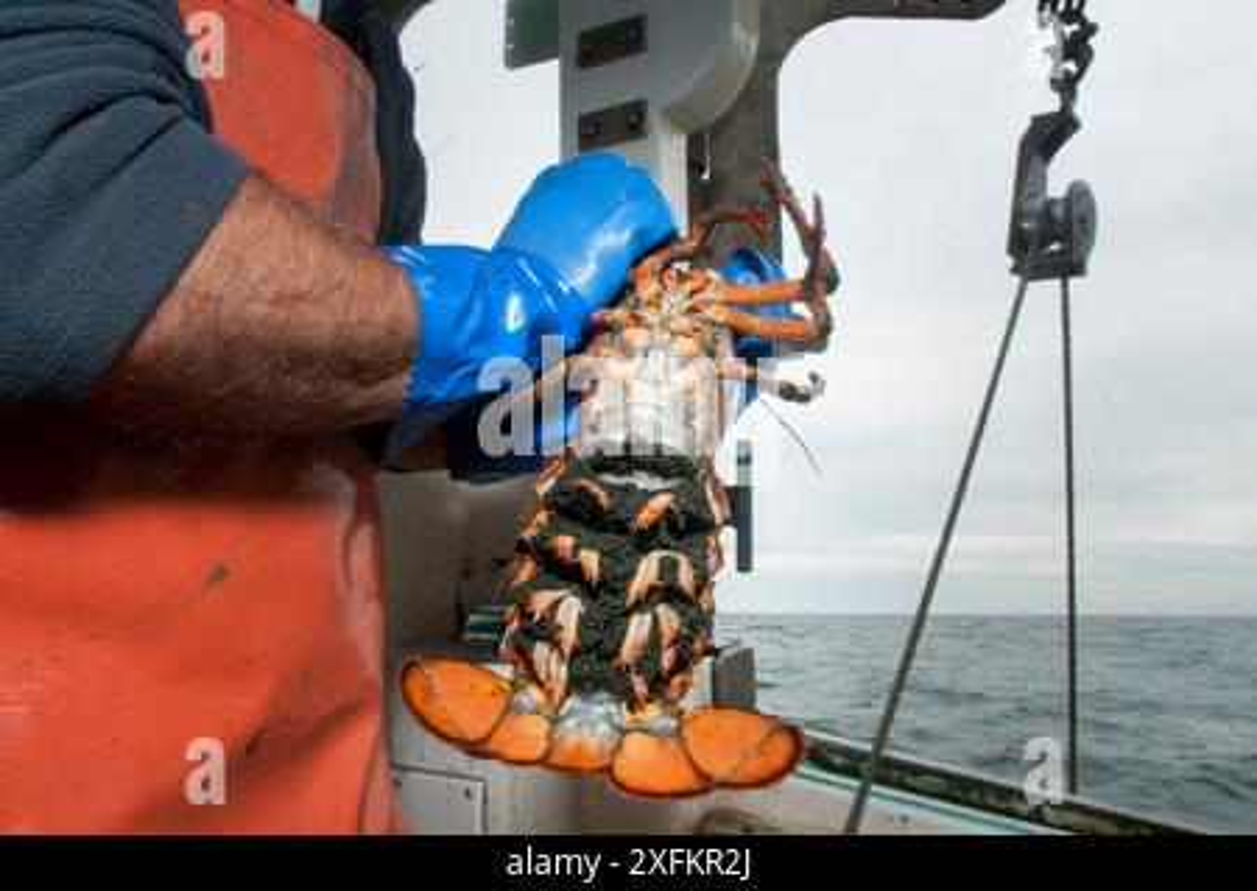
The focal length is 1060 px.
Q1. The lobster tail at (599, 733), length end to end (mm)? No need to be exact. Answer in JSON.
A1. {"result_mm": 198}

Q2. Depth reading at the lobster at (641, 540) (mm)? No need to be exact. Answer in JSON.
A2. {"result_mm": 561}

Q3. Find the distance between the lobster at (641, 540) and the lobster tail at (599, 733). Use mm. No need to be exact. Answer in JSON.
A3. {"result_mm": 100}

